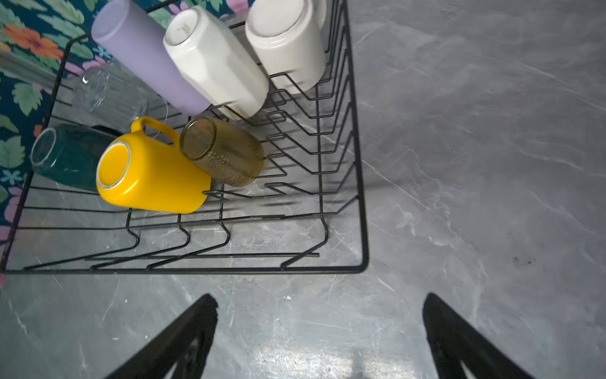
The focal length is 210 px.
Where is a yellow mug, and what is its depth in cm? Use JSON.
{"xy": [148, 178], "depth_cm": 23.1}
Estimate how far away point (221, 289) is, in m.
0.303
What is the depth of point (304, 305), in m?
0.265
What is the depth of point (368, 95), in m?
0.302
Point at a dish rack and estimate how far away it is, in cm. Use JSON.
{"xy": [287, 224], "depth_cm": 29.4}
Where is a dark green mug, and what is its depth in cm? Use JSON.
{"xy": [68, 147], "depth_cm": 25.5}
